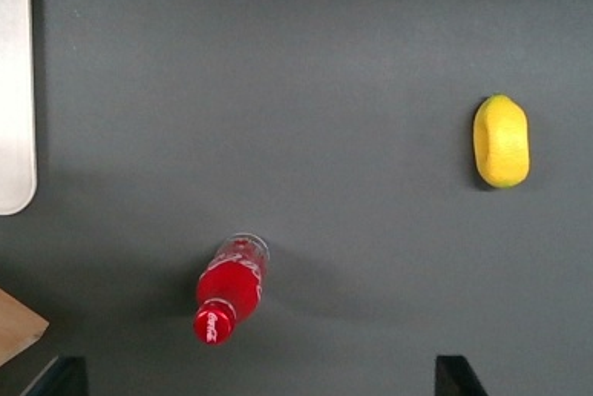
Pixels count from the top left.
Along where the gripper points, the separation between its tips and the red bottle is 29.1cm.
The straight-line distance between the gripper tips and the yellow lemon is 42.8cm.
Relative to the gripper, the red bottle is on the left.
